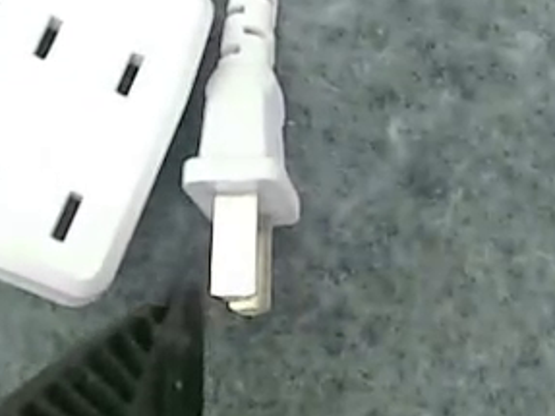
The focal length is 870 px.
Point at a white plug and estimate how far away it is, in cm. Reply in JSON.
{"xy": [236, 178], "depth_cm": 12.2}
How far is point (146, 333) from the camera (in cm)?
11.7
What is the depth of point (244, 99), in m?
0.129
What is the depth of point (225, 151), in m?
0.124
